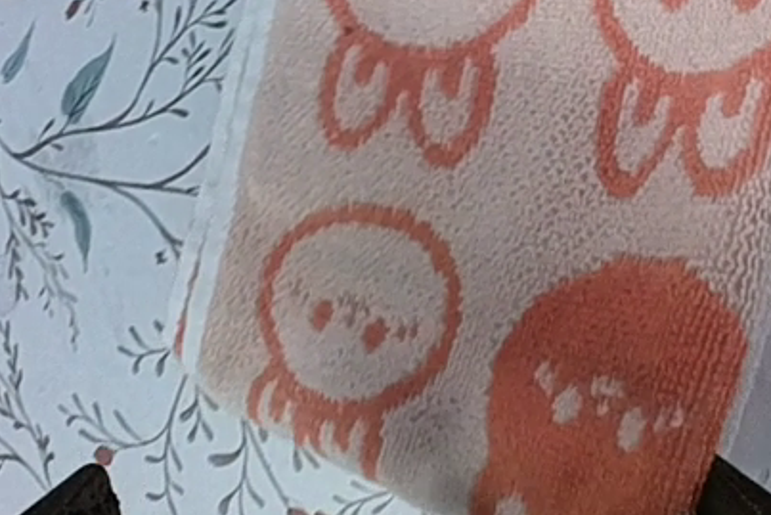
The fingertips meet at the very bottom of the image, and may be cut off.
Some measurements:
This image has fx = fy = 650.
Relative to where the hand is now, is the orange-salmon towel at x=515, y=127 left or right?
From what I can see, right.
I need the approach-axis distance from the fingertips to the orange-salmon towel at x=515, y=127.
About 53 mm.
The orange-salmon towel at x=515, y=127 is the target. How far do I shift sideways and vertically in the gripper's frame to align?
Shift 23 mm to the right and 42 mm up.
